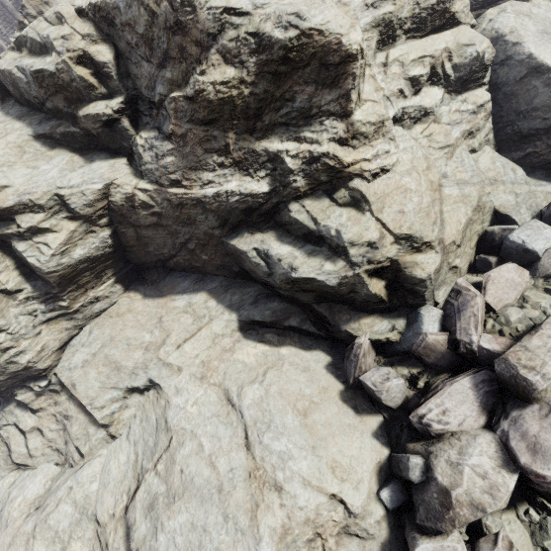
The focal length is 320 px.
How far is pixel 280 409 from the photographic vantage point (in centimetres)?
487

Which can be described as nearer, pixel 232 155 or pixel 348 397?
pixel 232 155

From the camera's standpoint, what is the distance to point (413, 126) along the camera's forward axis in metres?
5.23

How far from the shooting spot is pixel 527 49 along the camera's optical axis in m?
5.32

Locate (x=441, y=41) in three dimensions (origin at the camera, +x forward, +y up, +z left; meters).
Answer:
(5.25, 3.82, -2.71)

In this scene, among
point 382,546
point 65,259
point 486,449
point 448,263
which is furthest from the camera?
point 65,259

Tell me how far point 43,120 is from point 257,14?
3.97m

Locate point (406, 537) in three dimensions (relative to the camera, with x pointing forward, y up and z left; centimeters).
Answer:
(366, -308, -153)

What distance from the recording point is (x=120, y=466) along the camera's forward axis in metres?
5.59

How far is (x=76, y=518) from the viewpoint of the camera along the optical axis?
210 inches

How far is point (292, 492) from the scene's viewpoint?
158 inches

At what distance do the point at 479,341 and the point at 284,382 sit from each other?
292 cm

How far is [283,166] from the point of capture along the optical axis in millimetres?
4529

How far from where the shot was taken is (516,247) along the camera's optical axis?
4915 millimetres

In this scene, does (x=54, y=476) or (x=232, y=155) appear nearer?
(x=232, y=155)

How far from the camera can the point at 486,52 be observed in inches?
204

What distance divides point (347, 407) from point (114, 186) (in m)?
5.09

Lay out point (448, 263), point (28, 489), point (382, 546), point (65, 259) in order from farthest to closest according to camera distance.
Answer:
point (28, 489), point (65, 259), point (448, 263), point (382, 546)

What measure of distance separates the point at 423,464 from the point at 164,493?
3.65 meters

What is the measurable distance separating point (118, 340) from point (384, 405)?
5006 millimetres

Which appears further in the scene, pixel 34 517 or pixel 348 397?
pixel 34 517

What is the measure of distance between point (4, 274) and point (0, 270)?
8 centimetres

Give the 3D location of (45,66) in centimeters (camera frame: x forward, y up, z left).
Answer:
(447, 291, 320)
